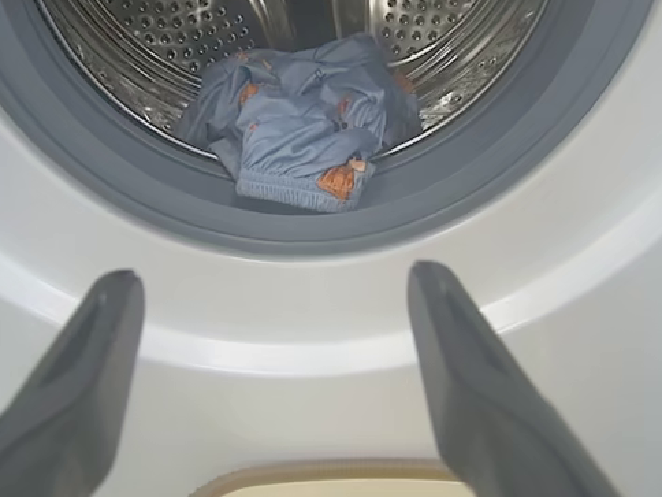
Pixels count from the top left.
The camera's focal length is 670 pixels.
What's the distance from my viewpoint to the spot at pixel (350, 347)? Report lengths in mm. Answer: 424 mm
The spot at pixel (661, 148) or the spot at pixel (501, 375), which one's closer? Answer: the spot at pixel (501, 375)
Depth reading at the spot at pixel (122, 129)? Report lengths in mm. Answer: 366 mm
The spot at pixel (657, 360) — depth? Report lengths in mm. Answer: 435 mm
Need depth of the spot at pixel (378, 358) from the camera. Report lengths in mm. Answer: 422 mm
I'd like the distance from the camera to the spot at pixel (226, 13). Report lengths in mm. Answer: 641 mm
